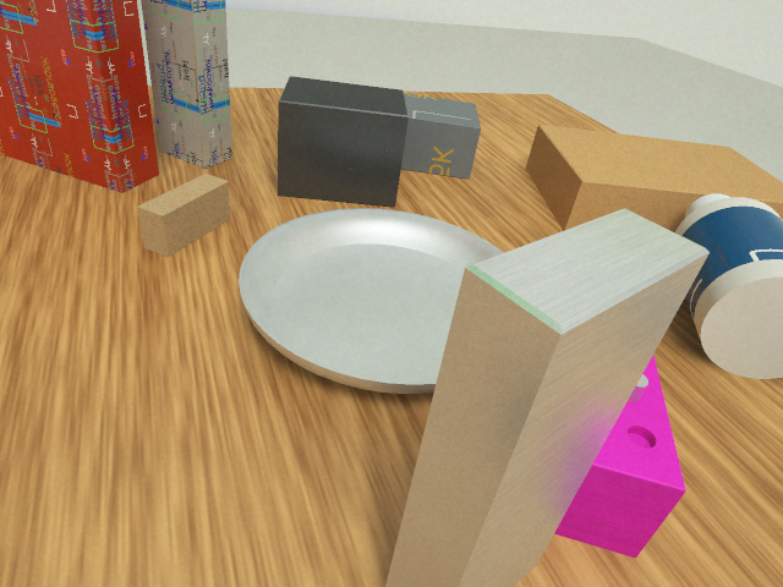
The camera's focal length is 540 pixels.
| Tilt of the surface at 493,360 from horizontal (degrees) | 90 |
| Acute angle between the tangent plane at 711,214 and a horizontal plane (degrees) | 45 |
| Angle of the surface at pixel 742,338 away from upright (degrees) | 0 |
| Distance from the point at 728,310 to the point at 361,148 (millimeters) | 214 |
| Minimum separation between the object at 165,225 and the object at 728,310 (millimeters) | 250 |
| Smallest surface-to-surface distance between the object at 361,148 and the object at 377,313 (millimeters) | 39 |
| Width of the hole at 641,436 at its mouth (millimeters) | 9 |
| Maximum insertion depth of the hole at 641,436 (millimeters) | 4 |
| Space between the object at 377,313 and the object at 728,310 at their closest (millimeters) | 75 |
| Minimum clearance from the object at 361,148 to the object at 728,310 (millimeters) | 167 |
